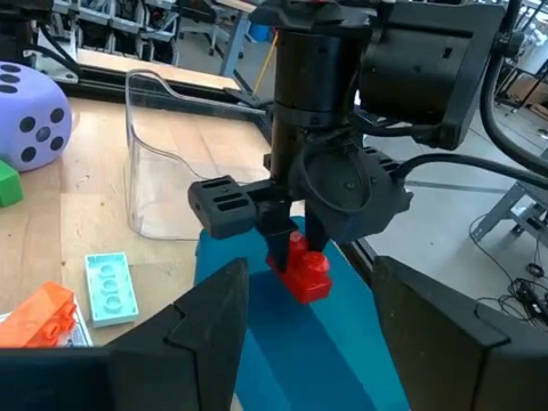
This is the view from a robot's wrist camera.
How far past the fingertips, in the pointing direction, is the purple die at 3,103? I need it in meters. That'd be 0.234 m.
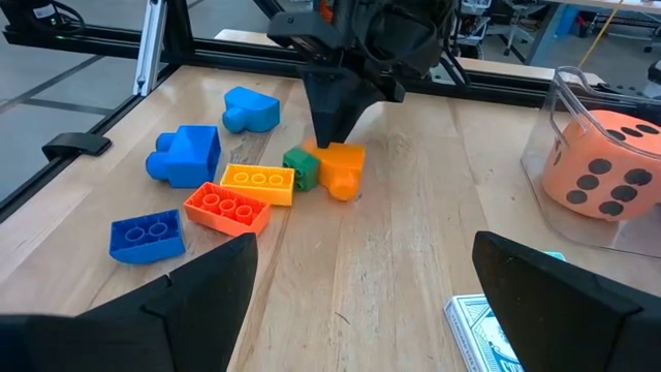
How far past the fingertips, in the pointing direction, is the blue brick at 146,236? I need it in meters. That'd be 0.126 m.
